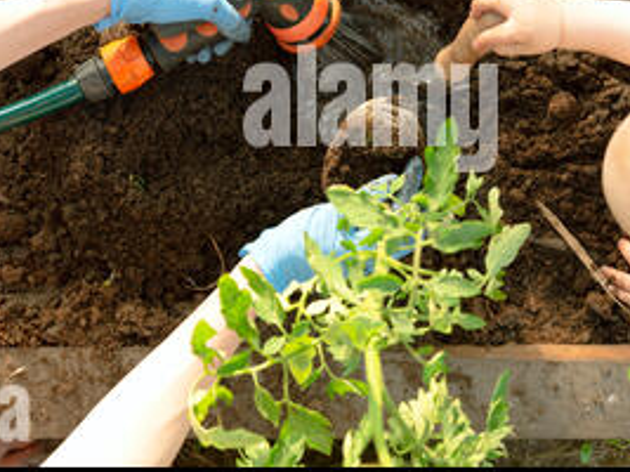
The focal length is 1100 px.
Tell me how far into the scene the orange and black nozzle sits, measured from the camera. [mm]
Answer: around 844mm
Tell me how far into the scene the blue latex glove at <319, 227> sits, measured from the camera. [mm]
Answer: around 832mm
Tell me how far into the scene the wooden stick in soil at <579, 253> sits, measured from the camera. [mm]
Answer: around 896mm
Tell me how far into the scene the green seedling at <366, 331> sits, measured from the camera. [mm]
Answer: around 606mm
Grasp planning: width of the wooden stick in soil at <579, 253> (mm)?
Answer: around 8mm
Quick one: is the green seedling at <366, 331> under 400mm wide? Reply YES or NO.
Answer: YES
